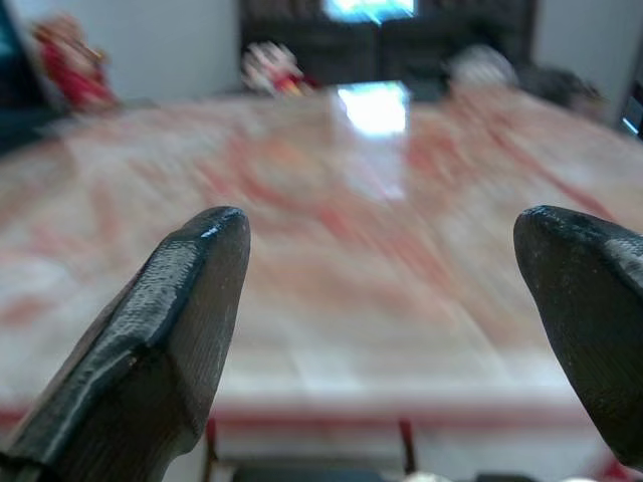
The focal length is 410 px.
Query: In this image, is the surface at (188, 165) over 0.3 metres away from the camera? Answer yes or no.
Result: Yes
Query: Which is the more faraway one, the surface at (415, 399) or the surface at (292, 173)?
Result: surface at (292, 173)
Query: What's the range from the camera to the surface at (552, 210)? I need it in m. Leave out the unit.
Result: 0.090
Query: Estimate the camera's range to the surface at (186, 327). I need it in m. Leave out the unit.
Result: 0.062
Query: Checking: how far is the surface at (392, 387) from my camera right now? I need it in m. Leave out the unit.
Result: 0.206
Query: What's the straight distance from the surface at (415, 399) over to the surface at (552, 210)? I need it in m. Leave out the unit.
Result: 0.139
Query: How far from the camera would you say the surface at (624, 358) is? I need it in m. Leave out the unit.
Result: 0.066
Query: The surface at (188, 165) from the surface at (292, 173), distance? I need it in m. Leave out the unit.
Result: 0.156
